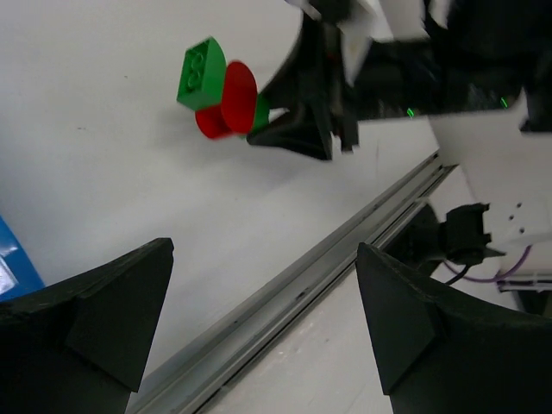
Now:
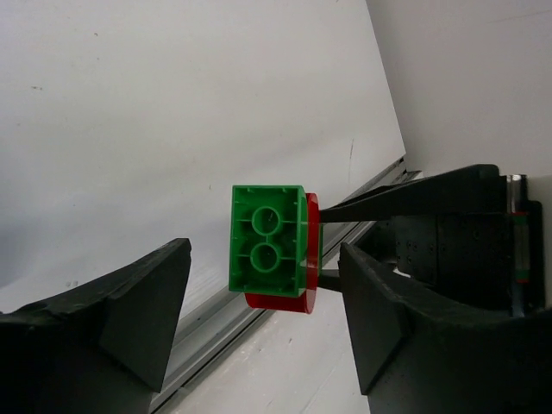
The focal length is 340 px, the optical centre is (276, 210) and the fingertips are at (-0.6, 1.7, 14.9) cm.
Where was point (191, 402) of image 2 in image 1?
[232, 399]
